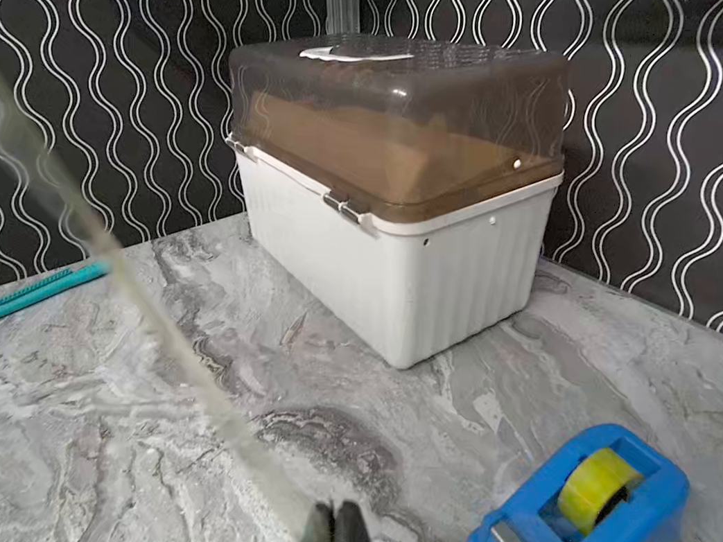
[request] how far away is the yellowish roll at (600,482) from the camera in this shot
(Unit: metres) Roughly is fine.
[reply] Approx. 0.23 m
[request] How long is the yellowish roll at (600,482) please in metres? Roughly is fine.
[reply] Approx. 0.04 m
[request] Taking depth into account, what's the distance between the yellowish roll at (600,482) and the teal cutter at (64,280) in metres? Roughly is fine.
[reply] Approx. 0.55 m
